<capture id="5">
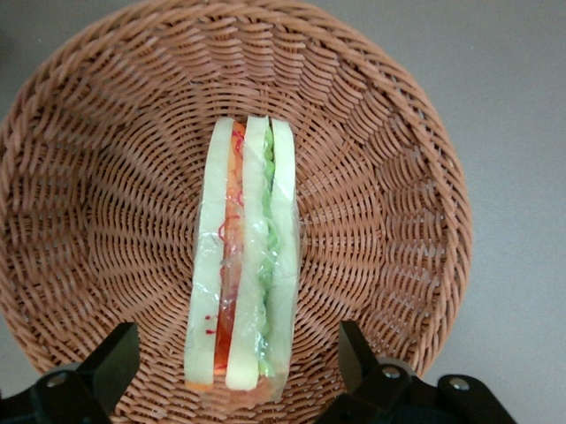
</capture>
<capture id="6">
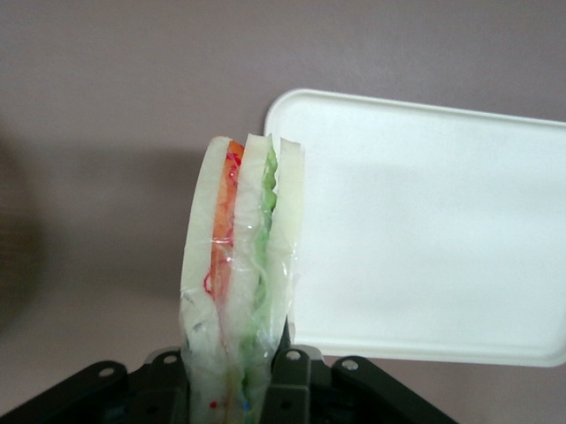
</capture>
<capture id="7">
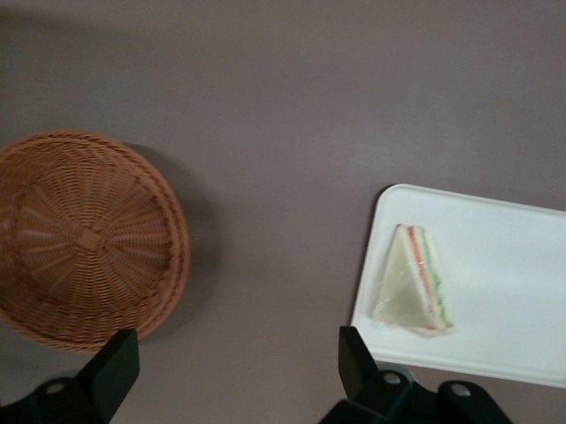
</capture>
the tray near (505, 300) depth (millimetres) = 511
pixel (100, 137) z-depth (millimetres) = 414
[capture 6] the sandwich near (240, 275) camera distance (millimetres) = 116
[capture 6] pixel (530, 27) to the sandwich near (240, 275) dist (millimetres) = 358
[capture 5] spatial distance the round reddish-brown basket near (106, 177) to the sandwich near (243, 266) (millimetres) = 146
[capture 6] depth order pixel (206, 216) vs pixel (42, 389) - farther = pixel (42, 389)
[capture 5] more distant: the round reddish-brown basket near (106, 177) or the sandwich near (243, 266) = round reddish-brown basket
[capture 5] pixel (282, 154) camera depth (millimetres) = 196
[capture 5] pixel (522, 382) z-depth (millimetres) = 275
